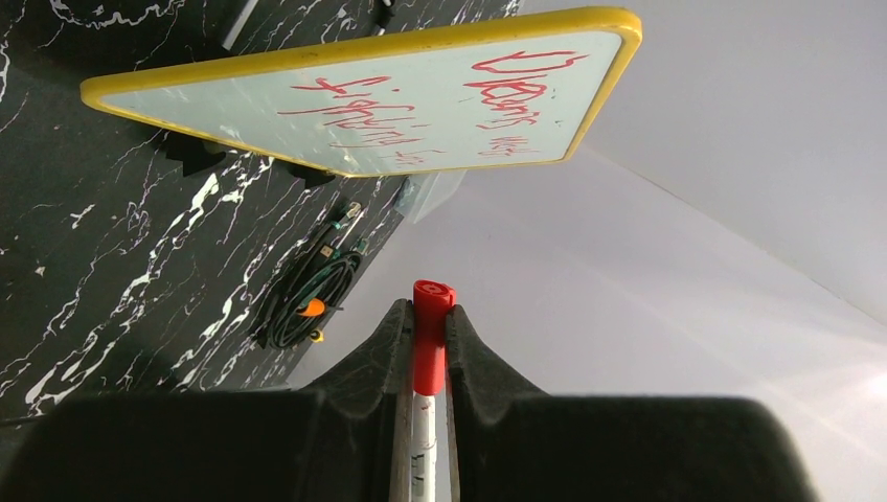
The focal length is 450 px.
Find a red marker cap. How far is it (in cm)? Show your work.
Pixel: (432, 293)
Opposite edges: (434, 282), (434, 394)
Span in pixels = 394 − 282 = 112 px
Actual span ≈ 3.3 cm
Distance from the camera = focal length × actual span / span in pixels = 450 × 3.3 / 112 = 13.3 cm
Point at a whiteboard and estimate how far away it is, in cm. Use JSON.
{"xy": [454, 98], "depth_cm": 20.0}
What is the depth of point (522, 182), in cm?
91.7
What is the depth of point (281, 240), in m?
0.457
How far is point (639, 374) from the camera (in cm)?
82.9
